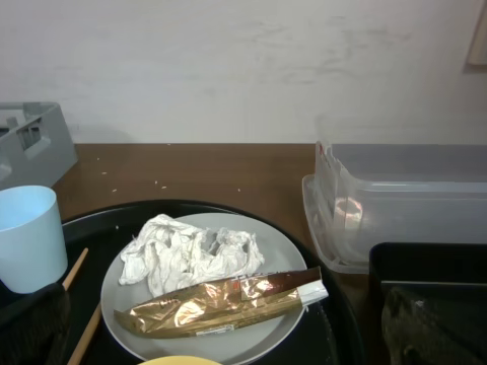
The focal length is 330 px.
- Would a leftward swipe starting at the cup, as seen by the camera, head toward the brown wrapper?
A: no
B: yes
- A
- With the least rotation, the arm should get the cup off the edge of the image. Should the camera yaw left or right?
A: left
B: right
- B
